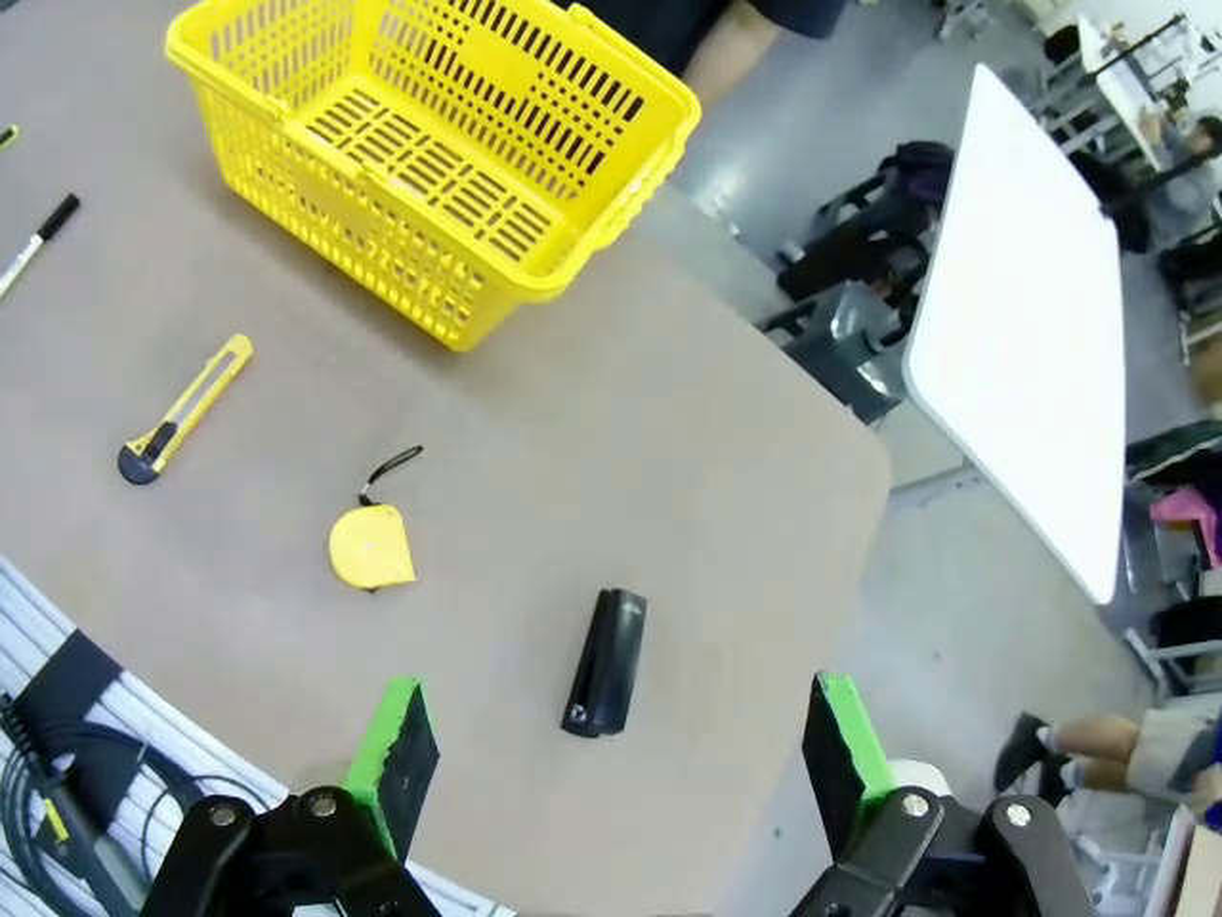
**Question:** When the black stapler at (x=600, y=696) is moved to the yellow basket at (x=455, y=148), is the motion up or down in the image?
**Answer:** up

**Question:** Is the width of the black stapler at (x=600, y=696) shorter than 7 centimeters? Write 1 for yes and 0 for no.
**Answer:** 1

